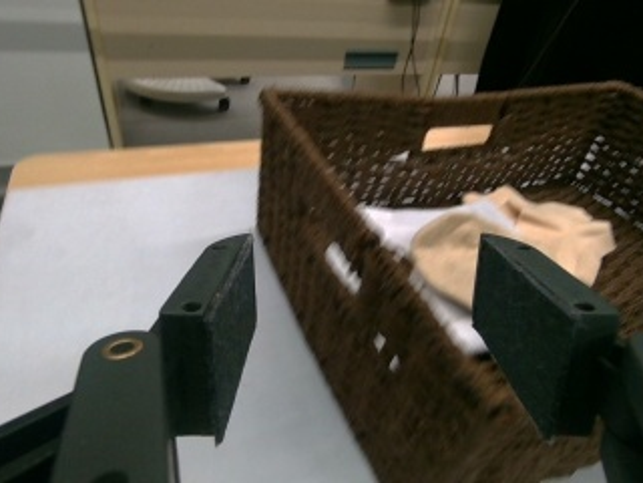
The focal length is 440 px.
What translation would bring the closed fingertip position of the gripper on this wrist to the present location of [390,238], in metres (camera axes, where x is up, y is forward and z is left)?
(0.010, 0.241, -0.047)

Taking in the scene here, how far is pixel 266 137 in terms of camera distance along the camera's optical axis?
31.1 centimetres

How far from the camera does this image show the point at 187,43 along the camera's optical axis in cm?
137.0

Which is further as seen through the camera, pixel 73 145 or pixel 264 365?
pixel 73 145

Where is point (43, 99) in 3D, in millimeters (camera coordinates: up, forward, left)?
(416, 1269, 818)

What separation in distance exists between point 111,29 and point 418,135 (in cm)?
124.4

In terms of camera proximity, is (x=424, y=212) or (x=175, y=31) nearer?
(x=424, y=212)

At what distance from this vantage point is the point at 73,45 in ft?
3.981

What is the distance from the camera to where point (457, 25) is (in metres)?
1.657

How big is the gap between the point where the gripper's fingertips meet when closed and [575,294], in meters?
0.052

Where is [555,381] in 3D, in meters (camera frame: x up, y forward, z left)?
(-0.023, 0.072, -0.039)

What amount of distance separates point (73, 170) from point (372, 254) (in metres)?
0.386

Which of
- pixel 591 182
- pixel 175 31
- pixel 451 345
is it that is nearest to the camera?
pixel 451 345

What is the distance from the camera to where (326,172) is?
23.4cm

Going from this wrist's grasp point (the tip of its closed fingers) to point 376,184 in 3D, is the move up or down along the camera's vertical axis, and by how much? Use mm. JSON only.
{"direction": "up", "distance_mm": 59}

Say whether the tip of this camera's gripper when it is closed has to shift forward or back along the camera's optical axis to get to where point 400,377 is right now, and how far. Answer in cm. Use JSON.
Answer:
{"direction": "forward", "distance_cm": 8.0}

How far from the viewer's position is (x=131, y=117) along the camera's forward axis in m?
1.838

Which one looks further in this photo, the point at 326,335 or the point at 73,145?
the point at 73,145

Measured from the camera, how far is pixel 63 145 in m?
1.373

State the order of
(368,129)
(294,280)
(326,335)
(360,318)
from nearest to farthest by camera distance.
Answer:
(360,318) < (326,335) < (294,280) < (368,129)

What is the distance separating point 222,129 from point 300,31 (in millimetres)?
566

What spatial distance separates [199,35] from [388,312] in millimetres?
1418

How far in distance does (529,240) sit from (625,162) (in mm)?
163

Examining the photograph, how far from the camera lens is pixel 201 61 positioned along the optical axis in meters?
1.420

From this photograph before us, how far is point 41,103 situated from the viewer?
1.273 meters

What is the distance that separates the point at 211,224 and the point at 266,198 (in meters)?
0.070

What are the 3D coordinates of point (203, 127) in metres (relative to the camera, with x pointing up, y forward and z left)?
(0.479, 1.836, 0.496)
